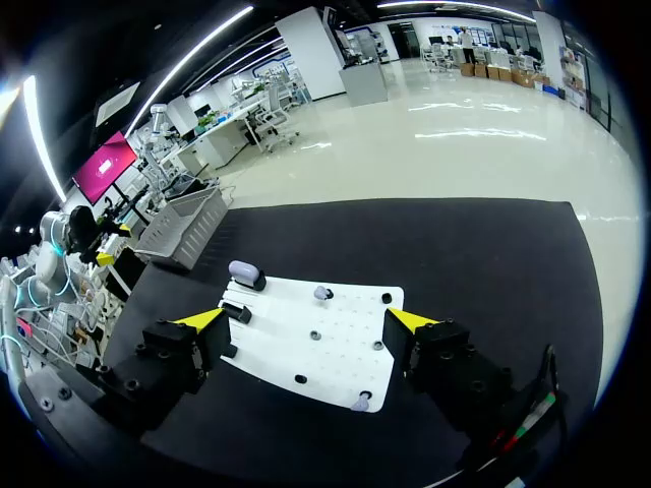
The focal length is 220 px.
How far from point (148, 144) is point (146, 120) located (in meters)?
4.055

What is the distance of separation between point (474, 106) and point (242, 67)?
240.87 inches

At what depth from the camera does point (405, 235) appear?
1.018 ft

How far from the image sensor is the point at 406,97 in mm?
2953

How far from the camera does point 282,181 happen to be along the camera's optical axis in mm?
2285

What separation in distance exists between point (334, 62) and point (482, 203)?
5.114m

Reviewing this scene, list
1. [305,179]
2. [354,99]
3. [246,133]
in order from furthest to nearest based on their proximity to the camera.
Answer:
[246,133] → [354,99] → [305,179]

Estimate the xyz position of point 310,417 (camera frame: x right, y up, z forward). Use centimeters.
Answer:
(-0.3, -20.9, 18.5)

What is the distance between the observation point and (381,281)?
0.907ft

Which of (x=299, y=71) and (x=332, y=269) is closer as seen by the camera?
(x=332, y=269)

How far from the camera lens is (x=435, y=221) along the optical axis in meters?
0.304

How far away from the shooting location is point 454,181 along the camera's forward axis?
4.324ft

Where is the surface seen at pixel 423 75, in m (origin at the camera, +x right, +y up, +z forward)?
(2.716, 3.993, 3.654)

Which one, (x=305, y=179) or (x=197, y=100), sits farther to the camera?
(x=197, y=100)

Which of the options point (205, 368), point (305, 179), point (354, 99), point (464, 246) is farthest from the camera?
point (354, 99)

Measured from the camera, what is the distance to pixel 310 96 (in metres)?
4.451

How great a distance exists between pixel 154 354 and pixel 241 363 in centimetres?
25.1

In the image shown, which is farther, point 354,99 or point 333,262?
point 354,99

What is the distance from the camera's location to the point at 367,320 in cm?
24.5

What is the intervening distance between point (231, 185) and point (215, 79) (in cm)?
475.2

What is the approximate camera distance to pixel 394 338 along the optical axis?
10.3cm

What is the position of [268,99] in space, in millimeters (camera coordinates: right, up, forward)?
(-763, 2330, 3029)

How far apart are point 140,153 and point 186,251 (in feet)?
8.938
